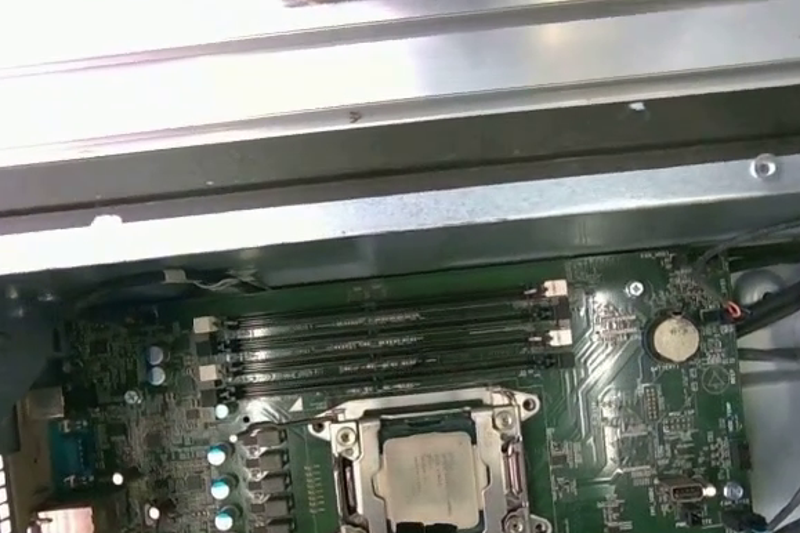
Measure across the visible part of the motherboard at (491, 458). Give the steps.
True size: about 30.2 cm
Opposite edges: (54, 480), (747, 446)
Size in pixels = sqrt((747 - 54)^2 + (480 - 446)^2) = 694 px
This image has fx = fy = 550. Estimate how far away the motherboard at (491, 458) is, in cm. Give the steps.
Depth = focal length * true size / size in pixels = 550 * 30.2 / 694 = 23.9 cm
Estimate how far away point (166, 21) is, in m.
0.269
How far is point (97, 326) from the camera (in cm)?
24.5
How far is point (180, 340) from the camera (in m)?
0.245
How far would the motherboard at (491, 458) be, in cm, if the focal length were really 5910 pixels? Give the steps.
Depth = focal length * true size / size in pixels = 5910 * 30.2 / 694 = 257.2 cm
